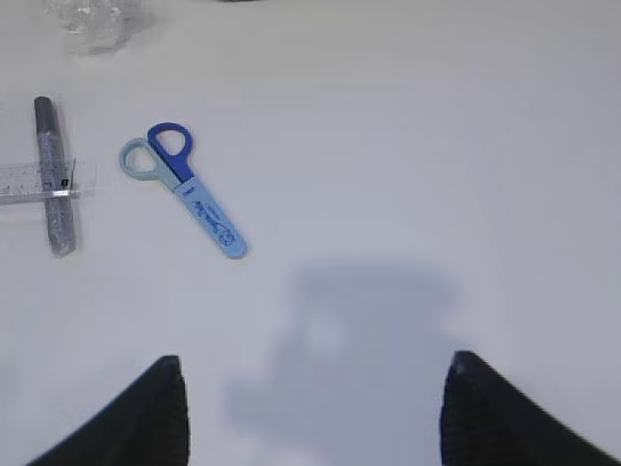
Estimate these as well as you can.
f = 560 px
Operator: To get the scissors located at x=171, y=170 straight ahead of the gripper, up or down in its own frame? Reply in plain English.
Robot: In the gripper's own frame, pointing straight at the scissors located at x=171, y=170 requires the gripper to move down.
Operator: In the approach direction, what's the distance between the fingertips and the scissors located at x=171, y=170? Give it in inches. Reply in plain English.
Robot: The gripper's remaining advance to be level with the scissors located at x=171, y=170 is 11.1in.
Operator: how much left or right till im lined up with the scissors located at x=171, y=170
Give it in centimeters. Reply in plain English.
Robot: The lateral offset of the scissors located at x=171, y=170 from the gripper fingertips is 9.2cm left.
